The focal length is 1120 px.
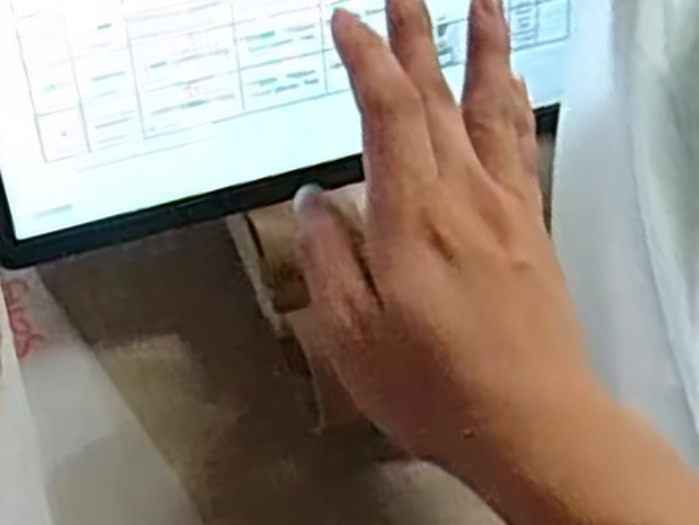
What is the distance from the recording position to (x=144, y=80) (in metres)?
0.376

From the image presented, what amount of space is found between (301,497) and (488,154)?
0.459ft

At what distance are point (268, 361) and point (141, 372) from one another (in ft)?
0.159

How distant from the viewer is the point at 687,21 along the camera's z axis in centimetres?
46.4

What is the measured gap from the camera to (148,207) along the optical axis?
0.400 m

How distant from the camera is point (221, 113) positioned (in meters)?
0.393

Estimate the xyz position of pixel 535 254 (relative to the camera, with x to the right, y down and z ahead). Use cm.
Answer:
(5.8, -0.3, 35.8)

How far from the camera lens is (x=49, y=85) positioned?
0.363 meters

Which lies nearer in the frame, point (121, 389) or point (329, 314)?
point (329, 314)

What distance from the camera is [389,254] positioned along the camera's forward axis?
1.126ft

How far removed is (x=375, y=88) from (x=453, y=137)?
32mm

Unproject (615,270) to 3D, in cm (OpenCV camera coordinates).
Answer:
(10.1, 0.2, 43.4)

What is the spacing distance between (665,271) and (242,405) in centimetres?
16.9

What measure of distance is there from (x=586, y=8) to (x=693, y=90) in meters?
0.068

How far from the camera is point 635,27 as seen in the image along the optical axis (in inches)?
17.39

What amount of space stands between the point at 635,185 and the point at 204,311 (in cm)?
17.5

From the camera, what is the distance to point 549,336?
1.126ft

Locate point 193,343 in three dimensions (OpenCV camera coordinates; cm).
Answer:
(-6.0, 3.1, 43.1)

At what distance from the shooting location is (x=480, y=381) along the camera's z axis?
33.1cm

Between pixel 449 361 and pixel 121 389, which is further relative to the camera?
pixel 121 389
